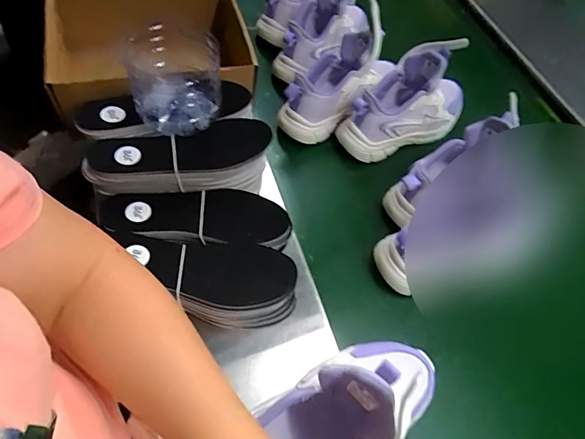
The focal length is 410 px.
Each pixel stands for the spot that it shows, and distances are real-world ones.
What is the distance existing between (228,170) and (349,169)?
227mm

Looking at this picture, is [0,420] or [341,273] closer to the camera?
[0,420]

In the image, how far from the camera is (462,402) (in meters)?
0.482

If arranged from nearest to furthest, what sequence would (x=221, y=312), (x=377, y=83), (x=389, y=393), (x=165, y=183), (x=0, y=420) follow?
(x=0, y=420) → (x=389, y=393) → (x=221, y=312) → (x=165, y=183) → (x=377, y=83)

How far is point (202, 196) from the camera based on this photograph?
0.498 m

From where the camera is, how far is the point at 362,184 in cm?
62.9

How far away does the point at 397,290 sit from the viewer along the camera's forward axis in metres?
0.536

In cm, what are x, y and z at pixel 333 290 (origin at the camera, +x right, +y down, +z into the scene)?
(5.4, 9.4, 55.1)

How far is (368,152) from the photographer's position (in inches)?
24.76

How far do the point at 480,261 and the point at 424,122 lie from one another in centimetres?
23.0

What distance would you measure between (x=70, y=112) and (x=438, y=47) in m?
0.500

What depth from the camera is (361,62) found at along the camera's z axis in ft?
2.010

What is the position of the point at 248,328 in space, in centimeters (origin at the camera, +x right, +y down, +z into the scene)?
(-4.9, 12.0, 45.6)

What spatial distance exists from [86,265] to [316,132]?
0.445m

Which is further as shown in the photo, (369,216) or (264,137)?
(369,216)

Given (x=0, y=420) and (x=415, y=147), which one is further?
(x=415, y=147)

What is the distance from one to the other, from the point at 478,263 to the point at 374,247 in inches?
5.44

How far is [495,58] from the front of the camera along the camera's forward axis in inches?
36.21

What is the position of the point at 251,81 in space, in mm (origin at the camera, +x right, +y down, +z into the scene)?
(-54, -182, 546)

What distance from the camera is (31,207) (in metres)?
0.224

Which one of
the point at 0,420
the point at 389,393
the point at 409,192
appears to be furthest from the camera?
the point at 409,192

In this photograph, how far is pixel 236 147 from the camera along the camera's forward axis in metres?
0.496

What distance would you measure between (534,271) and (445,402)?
216 mm
